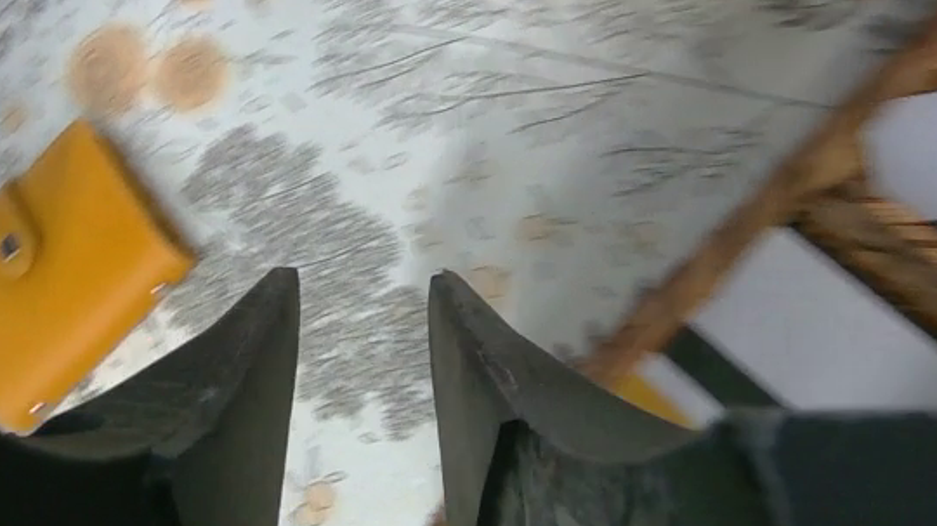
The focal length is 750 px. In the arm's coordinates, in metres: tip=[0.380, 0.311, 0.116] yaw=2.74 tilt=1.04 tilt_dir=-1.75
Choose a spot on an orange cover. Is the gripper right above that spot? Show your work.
Orange cover: at (44, 287)
Spot straight below the gripper: (479, 289)
Gap right in the picture ≈ -0.163 m
Gap up in the picture ≈ 0.000 m
Picture right, in the arm's axes = (cos(yaw), sin(yaw)) = (cos(2.74), sin(2.74)) = (-0.920, 0.391)
Picture up, in the arm's axes = (-sin(yaw), cos(yaw)) = (-0.391, -0.920)
Move = gap right × picture right + gap up × picture up = -0.163 × (-0.920, 0.391) + 0.000 × (-0.391, -0.920) = (0.150, -0.064) m
New position = tip + move = (0.380, 0.311) + (0.150, -0.064) = (0.530, 0.247) m
Length of the move = √(0.150² + (-0.064)²) = 0.163 m
Lined up (within 0.02 m)? 0.163 ≥ 0.02, so no
